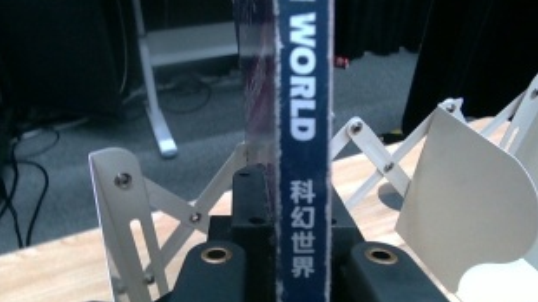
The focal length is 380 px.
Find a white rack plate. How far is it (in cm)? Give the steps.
Position in the image: (471, 202)
Opposite edges: (413, 175), (523, 254)
Size in pixels = sqrt((523 - 413)^2 + (254 - 175)^2) = 135 px
Actual size: about 9.4 cm
Distance from the camera = focal length * actual size / size in pixels = 380 * 9.4 / 135 = 26.5 cm
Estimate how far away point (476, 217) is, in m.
0.25
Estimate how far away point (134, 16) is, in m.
1.51
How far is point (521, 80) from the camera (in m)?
1.09
